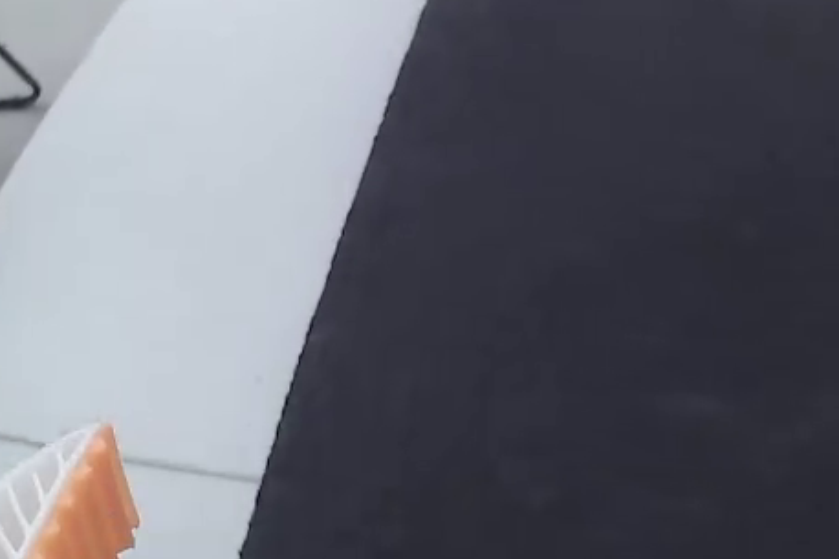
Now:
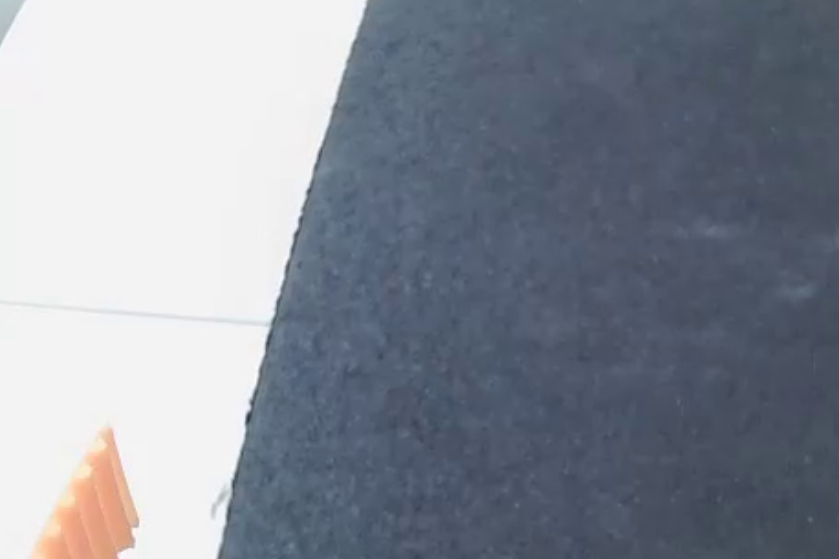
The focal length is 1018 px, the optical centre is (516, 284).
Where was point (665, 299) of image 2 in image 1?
[646, 470]
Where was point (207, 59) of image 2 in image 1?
[206, 219]
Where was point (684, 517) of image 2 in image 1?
out of view
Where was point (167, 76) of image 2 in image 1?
[166, 232]
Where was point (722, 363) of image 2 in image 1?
[700, 531]
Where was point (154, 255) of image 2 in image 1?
[149, 407]
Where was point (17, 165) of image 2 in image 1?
[16, 306]
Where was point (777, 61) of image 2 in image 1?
[761, 239]
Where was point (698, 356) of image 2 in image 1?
[677, 524]
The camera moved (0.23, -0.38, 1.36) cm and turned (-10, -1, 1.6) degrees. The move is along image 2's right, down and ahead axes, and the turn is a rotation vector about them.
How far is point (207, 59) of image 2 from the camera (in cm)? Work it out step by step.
In image 1: (206, 219)
Lens distortion: too large to triangulate
Depth by eye ≈ 54.1 cm
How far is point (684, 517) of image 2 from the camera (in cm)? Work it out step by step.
In image 1: out of view, so can't triangulate
Depth by eye ≈ 36.5 cm
